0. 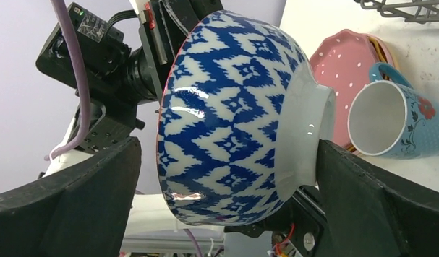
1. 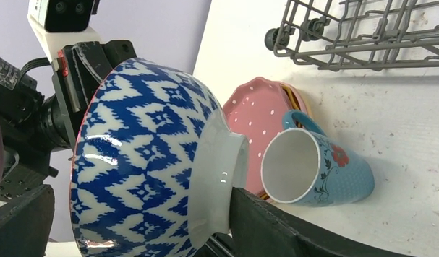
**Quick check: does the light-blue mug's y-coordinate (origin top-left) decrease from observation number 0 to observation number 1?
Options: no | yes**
no

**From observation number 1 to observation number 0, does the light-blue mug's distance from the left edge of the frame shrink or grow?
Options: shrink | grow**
grow

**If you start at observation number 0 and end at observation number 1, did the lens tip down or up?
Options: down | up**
up

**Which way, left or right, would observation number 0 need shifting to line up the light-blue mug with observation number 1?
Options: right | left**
left

